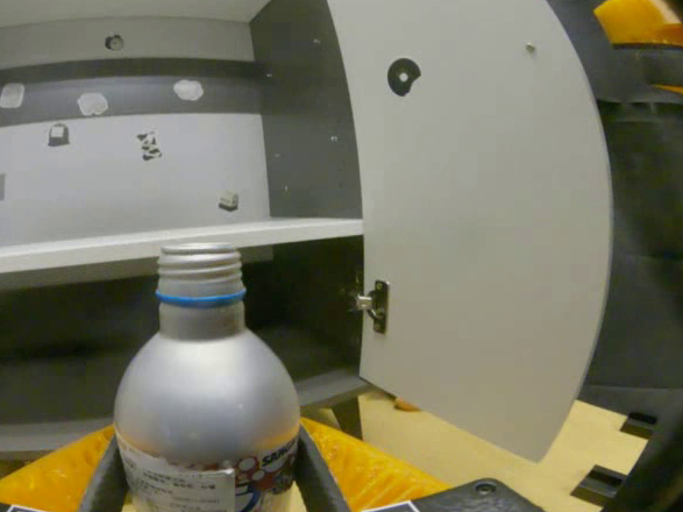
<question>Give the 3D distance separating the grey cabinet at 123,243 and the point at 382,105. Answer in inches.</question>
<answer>10.8</answer>
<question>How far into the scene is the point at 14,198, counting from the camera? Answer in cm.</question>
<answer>36.7</answer>
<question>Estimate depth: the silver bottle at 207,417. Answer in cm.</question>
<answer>8.4</answer>
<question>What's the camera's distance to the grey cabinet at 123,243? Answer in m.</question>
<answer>0.242</answer>
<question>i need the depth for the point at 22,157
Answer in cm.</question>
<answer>36.7</answer>
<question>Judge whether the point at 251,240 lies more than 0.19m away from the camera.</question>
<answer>yes</answer>
